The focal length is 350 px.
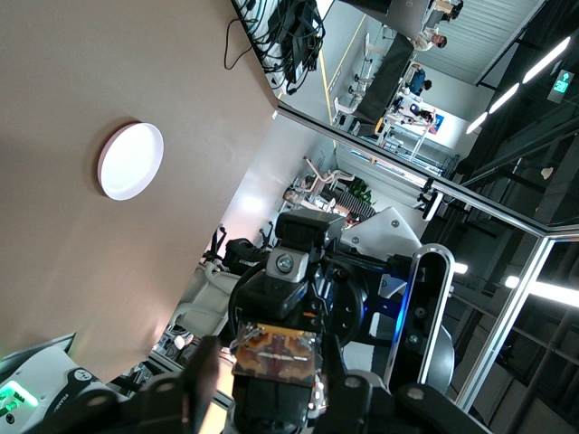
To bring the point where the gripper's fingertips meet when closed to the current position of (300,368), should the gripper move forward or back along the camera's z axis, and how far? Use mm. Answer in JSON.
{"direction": "forward", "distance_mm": 20}

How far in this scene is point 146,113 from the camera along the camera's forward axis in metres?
0.735

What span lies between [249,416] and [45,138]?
57.2 centimetres

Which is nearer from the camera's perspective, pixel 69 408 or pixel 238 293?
pixel 69 408

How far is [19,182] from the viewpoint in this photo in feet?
1.793

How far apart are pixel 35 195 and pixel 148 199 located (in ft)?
1.022

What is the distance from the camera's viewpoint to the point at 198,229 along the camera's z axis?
124.3 cm

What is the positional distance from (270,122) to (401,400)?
1372 millimetres

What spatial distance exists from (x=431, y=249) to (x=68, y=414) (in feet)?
0.720

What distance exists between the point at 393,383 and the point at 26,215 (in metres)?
0.633

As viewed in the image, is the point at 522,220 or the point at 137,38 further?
the point at 522,220

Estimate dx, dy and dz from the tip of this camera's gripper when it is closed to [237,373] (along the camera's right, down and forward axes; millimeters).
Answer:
(-19, 20, 22)

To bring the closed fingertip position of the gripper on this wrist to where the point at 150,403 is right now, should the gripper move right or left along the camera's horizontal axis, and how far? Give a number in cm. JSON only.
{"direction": "left", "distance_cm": 3.3}

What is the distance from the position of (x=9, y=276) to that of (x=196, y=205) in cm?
59.0

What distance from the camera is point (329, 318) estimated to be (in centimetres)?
27.2

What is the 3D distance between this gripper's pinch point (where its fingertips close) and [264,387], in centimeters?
3.4

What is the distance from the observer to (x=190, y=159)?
38.53 inches

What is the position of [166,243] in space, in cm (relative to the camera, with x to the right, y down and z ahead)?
(-38.8, 7.0, 108.2)

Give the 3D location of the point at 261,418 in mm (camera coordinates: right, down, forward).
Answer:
(-17, 108, 190)

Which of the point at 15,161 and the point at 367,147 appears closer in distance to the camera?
the point at 15,161

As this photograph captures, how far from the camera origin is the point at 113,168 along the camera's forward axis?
2.320ft

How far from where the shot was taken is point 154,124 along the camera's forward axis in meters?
0.774

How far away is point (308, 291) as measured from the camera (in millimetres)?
219

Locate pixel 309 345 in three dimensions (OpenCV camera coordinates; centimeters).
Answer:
(0.9, 6.7, 18.8)

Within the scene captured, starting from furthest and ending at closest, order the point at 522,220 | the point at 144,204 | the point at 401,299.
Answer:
1. the point at 522,220
2. the point at 144,204
3. the point at 401,299

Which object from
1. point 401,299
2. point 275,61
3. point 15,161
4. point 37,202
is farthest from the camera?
point 275,61

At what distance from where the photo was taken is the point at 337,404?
0.103 metres
